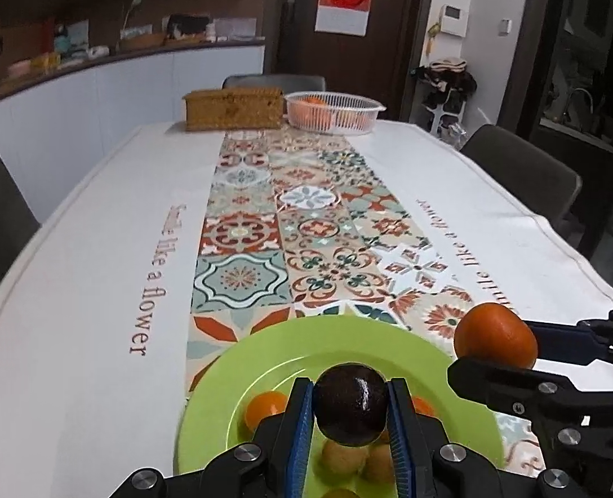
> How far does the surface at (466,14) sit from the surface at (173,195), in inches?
approx. 88.4in
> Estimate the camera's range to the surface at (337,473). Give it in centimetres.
approx. 17.6cm
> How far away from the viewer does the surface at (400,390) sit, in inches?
approx. 4.0in
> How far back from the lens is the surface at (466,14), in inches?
approx. 67.5in
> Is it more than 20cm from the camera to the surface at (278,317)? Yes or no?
yes
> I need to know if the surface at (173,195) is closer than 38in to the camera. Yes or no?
yes
